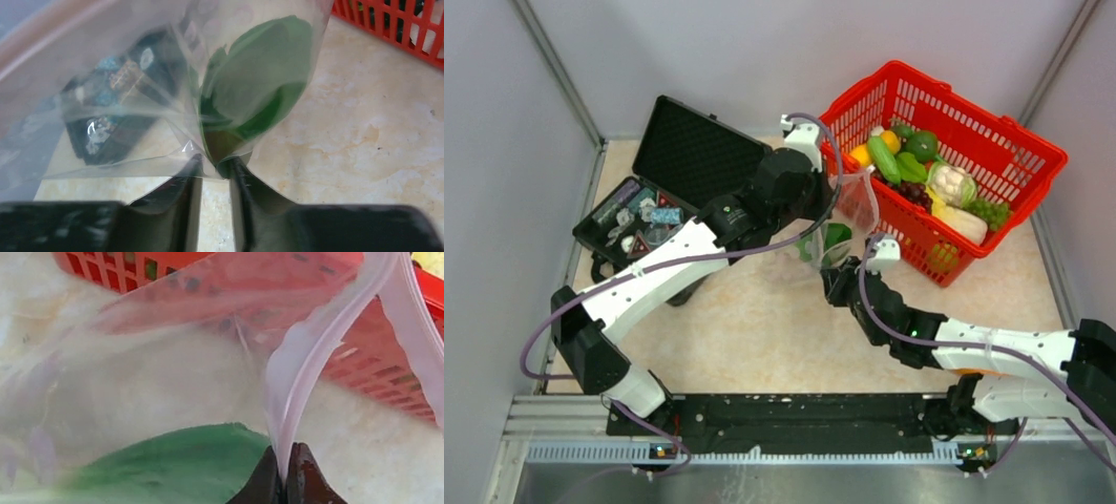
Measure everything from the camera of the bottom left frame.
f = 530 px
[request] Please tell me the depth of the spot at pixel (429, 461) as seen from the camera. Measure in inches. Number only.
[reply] 18.6
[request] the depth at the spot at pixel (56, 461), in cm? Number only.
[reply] 36.3
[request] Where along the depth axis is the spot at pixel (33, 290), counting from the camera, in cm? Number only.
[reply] 43.8
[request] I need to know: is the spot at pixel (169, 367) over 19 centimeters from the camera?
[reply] Yes
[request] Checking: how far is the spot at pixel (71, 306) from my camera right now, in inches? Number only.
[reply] 17.3
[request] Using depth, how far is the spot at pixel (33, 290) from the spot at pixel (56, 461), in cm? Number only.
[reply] 15.0
